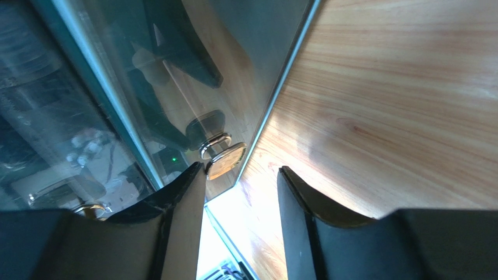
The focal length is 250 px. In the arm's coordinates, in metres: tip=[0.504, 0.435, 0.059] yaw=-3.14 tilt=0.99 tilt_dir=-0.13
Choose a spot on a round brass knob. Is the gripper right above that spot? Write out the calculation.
Round brass knob: at (225, 158)
Going straight down, the gripper lands at: (291, 143)
Gap right in the image ≈ -0.010 m
Gap up in the image ≈ 0.002 m
Image right, in the arm's axes = (cos(yaw), sin(yaw)) = (cos(-3.14), sin(-3.14)) = (-1.000, -0.002)
Image up, in the arm's axes = (-sin(yaw), cos(yaw)) = (0.002, -1.000)
Move = gap right × image right + gap up × image up = -0.010 × (-1.000, -0.002) + 0.002 × (0.002, -1.000) = (0.010, -0.002) m
Target = tip + move = (0.504, 0.435) + (0.010, -0.002) = (0.514, 0.433) m
Length of the move = √(0.010² + (-0.002)²) = 0.010 m
Lined up (within 0.02 m)? 0.010 < 0.02, so yes
